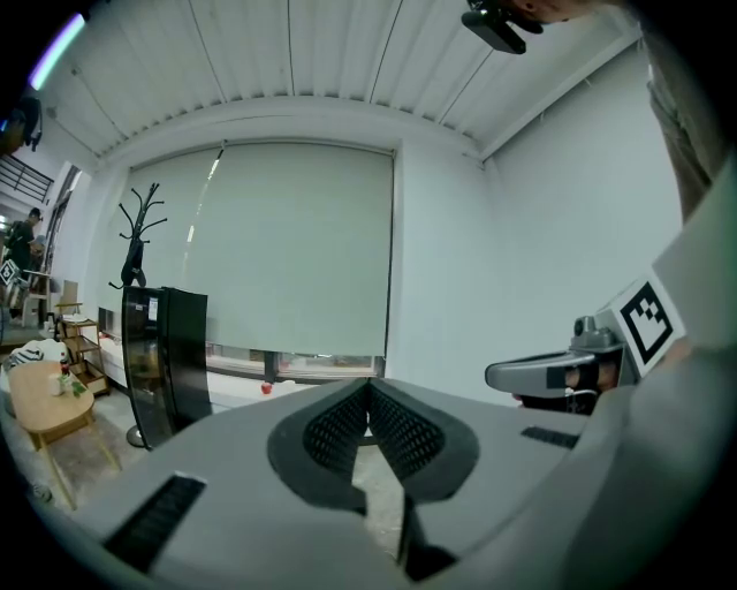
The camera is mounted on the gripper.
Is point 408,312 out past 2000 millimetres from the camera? No
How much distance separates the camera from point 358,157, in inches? The depth is 55.5 inches.
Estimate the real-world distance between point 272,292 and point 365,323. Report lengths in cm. I get 74.9 centimetres.
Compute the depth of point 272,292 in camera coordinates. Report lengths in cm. I'd say 120.3 centimetres.
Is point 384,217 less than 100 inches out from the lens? Yes
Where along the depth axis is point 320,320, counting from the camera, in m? I'd say 1.264 metres.
